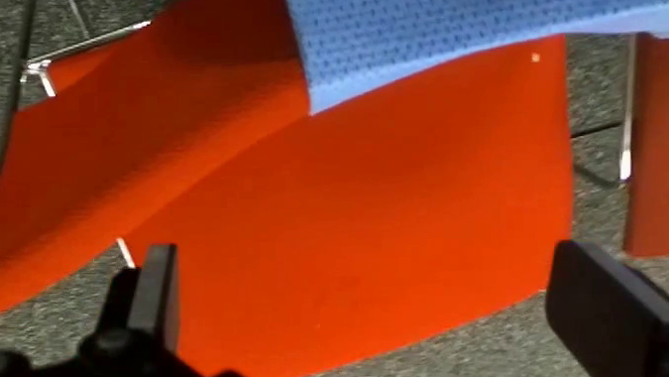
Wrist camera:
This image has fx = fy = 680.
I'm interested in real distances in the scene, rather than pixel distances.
straight-line distance the spot at pixel (658, 79) to the spot at pixel (303, 367): 44 centimetres.
distance camera to the spot at pixel (210, 252): 63 centimetres.
distance from camera to the spot at pixel (156, 38): 41 centimetres.
